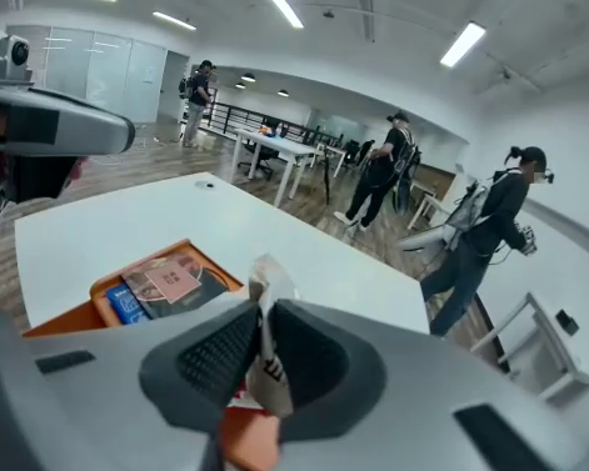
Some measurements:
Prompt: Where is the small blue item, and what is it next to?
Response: In the orange box, next to a dark packet

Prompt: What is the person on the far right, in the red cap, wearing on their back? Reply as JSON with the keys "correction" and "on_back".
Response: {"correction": "The cap is black, not red", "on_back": "a grey backpack"}

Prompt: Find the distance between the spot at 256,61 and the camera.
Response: ~10.9 ft.

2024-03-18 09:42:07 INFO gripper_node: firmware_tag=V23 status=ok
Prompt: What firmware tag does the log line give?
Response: The firmware tag is V23.

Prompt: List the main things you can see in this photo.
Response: Gripper, white tables, orange box, packets, three people, backpacks, ceiling lights

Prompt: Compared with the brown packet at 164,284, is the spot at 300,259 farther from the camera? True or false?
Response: True.

